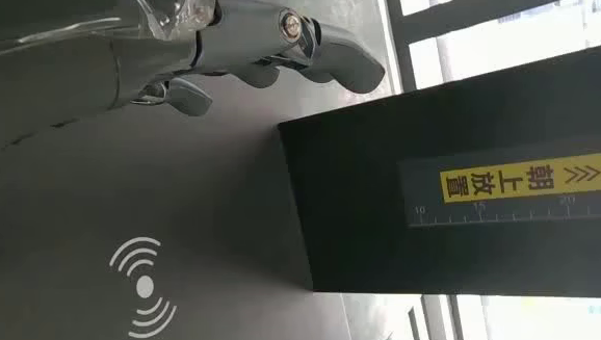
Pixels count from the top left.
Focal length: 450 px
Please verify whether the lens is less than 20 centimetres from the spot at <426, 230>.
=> no
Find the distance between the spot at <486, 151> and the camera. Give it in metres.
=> 0.305 metres
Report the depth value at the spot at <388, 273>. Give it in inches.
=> 14.0 inches
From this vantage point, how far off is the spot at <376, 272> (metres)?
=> 0.362 metres
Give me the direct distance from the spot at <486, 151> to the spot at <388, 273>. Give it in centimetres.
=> 12.0 centimetres
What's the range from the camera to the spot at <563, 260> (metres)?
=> 0.290 metres
